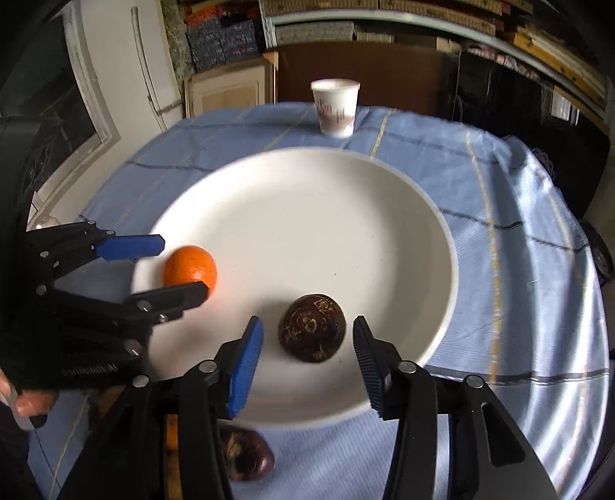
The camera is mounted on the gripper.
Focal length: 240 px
If the photo is revealed on screen with a downward wipe, which of the paper cup or the dark brown fruit seen at (312, 327) shows up first?
=> the paper cup
At a constant speed, which of the paper cup or the dark brown fruit seen at (312, 327) would the camera reach later if heading straight for it?
=> the paper cup
If this photo were flipped upside down, would the dark brown fruit seen at (312, 327) appear below the paper cup?
=> no
